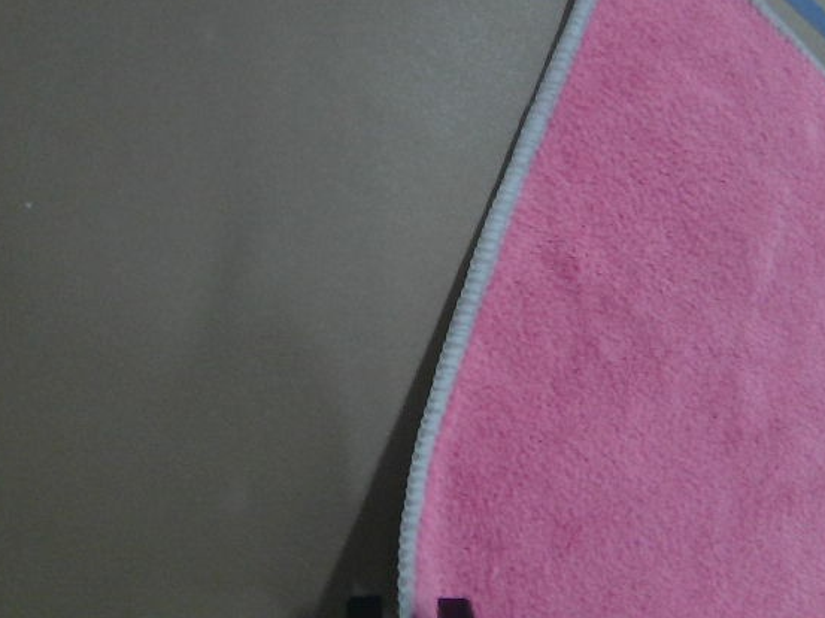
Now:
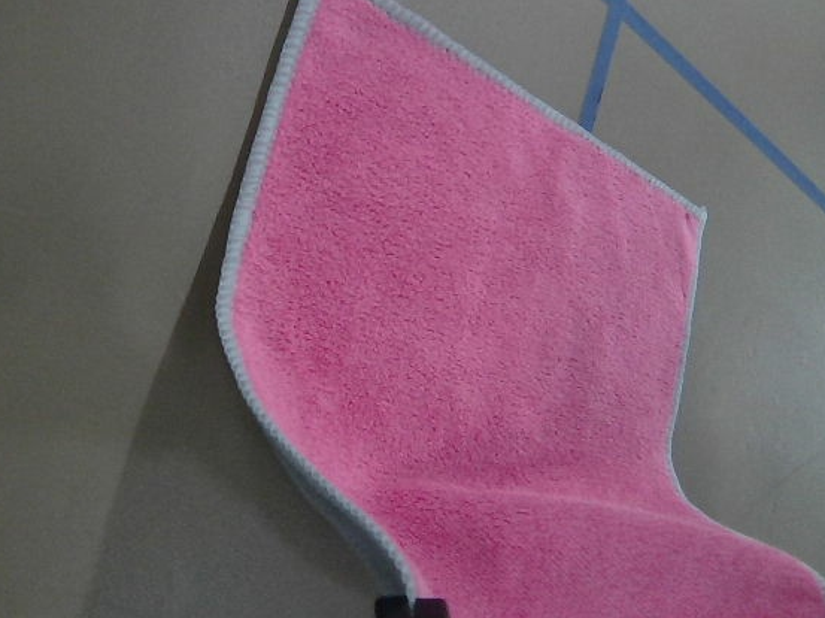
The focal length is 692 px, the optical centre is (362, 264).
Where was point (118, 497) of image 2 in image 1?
out of view
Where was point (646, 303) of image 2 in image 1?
out of view
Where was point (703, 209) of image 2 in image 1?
out of view
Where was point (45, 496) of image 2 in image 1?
out of view
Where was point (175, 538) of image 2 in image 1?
out of view
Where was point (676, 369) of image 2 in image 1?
out of view
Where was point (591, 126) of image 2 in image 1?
out of view
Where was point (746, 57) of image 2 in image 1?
out of view
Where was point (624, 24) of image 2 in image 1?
out of view
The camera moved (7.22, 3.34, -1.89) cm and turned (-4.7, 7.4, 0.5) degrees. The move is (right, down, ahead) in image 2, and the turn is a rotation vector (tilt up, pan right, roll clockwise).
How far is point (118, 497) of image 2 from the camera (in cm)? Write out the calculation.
Match in image 1: out of view, so can't triangulate
Estimated depth ≈ 20.1 cm
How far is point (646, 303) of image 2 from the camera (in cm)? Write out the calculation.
Match in image 1: out of view, so can't triangulate
Estimated depth ≈ 33.2 cm
